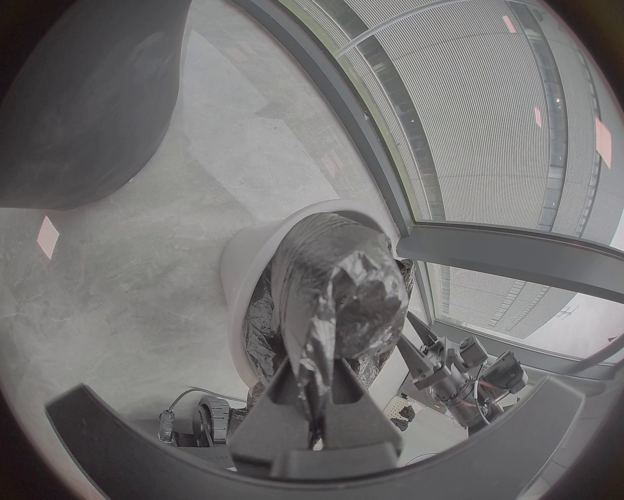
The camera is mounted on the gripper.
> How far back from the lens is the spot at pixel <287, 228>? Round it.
Somewhere near 10 cm.
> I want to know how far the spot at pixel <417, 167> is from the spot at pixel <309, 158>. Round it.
I get 40 cm.
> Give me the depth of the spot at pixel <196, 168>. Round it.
I'd estimate 25 cm.
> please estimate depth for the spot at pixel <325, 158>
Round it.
I'd say 42 cm.
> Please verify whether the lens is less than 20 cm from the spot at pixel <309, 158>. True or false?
False
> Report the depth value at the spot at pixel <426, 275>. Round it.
Estimated at 98 cm.
